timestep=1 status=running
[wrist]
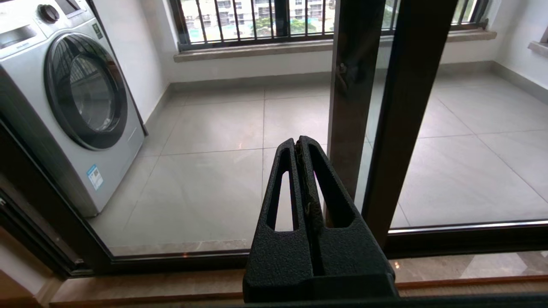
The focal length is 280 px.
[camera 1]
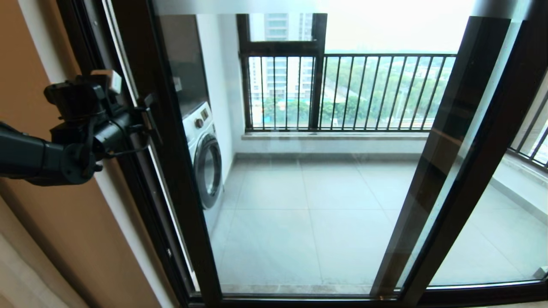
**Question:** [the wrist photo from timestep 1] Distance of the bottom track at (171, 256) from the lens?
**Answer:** 0.96 meters

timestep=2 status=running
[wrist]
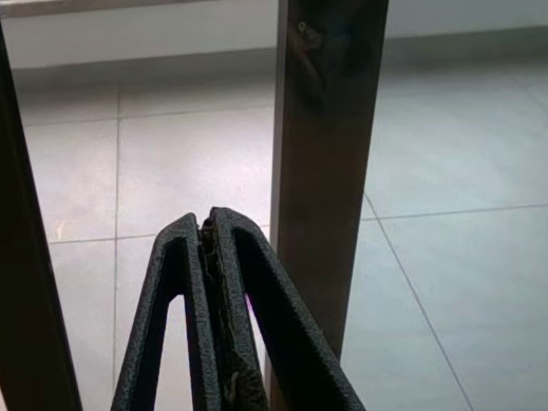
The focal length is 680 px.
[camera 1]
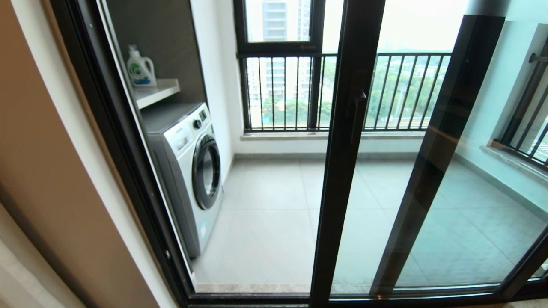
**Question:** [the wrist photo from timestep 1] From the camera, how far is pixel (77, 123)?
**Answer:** 1.03 meters

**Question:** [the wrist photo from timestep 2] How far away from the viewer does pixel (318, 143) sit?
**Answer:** 0.63 meters

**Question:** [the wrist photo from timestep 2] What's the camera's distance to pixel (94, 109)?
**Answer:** 1.89 meters

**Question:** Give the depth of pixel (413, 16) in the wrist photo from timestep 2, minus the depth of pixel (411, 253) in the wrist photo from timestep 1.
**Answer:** 1.02 meters

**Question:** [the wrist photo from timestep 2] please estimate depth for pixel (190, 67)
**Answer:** 2.06 meters

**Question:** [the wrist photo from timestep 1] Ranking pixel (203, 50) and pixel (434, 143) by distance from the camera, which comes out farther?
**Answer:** pixel (203, 50)

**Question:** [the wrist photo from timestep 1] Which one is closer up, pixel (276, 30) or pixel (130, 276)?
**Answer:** pixel (130, 276)

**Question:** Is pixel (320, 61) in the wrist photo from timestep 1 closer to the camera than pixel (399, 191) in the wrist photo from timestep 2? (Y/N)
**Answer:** N

